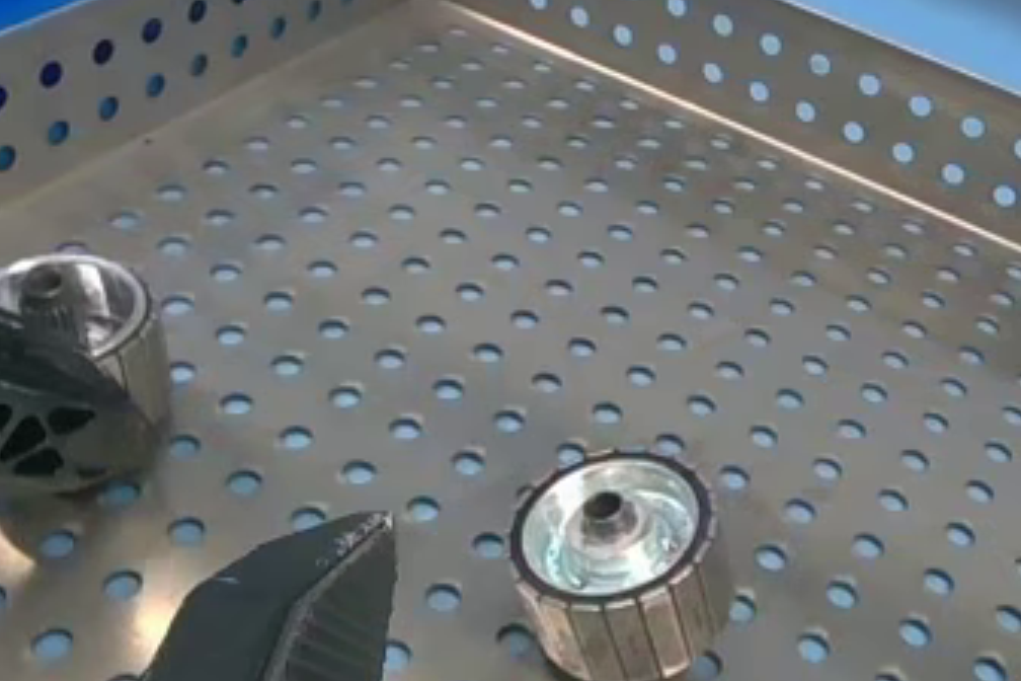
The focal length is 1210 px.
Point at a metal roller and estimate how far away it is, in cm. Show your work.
Pixel: (618, 563)
Endpoints: (522, 591), (718, 547)
Size in the image = sqrt((718 - 522)^2 + (591 - 547)^2) = 201 px
Physical size ≈ 3.4 cm
Distance = focal length * physical size / size in the image = 1210 * 3.4 / 201 = 20.5 cm
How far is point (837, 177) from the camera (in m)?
0.355
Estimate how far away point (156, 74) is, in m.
0.311
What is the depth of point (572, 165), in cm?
33.8
